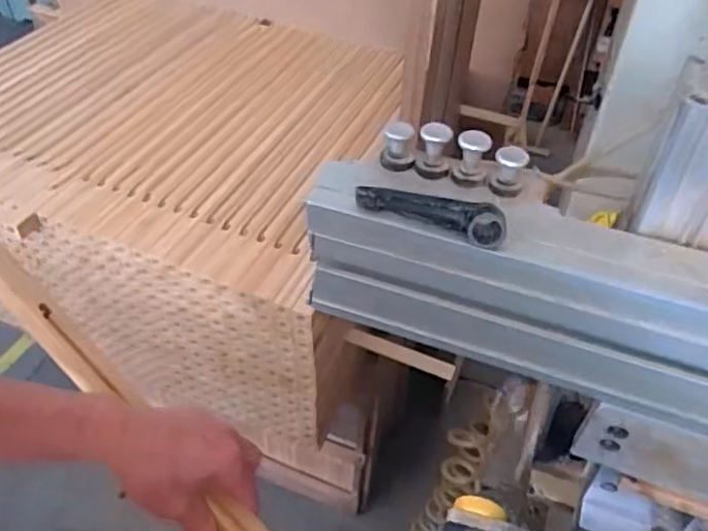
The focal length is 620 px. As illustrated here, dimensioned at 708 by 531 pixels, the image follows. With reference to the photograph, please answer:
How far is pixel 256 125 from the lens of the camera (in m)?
0.999

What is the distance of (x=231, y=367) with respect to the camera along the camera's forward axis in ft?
2.833

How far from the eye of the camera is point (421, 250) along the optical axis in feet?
1.251

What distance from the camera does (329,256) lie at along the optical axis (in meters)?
0.416

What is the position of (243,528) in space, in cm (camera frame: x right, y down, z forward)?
(-8.7, 20.7, 49.1)

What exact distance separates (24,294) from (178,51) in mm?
753

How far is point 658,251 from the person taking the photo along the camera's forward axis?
0.356 metres

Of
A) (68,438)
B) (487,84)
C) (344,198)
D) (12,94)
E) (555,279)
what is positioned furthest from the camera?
(487,84)

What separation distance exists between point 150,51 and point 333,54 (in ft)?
1.121

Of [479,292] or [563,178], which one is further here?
[563,178]

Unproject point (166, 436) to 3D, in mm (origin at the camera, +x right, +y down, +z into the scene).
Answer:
(-138, 126, 460)

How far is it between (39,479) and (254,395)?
2.958 ft

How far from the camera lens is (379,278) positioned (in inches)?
16.22

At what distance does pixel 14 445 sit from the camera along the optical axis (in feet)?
1.400

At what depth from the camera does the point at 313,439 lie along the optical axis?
914 mm

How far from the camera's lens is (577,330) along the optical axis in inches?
14.80

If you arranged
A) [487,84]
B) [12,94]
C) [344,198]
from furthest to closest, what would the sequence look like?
1. [487,84]
2. [12,94]
3. [344,198]

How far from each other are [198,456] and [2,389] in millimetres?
144

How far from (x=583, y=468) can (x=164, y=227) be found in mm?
550

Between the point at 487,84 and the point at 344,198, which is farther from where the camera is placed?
the point at 487,84

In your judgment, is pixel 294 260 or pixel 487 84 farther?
pixel 487 84

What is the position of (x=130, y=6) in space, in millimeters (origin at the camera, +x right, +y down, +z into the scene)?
(-471, -546, 1317)

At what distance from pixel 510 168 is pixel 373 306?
12.9cm
